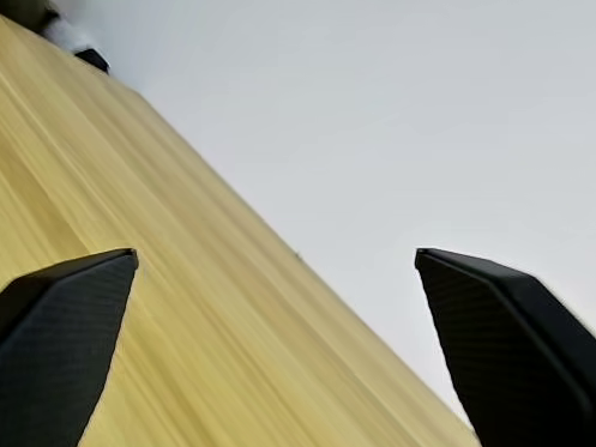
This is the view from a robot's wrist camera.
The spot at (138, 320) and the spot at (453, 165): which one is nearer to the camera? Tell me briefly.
The spot at (138, 320), it seems.

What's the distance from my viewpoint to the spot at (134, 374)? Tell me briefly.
That's 11 inches.

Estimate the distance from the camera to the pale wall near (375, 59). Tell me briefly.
I'd estimate 29 inches.

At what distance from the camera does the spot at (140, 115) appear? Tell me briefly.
Approximately 33 inches.

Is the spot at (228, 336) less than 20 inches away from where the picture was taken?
yes

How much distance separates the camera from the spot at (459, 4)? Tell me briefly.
Looks like 26 inches.

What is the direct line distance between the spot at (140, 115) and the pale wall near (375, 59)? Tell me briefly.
About 21 inches apart.

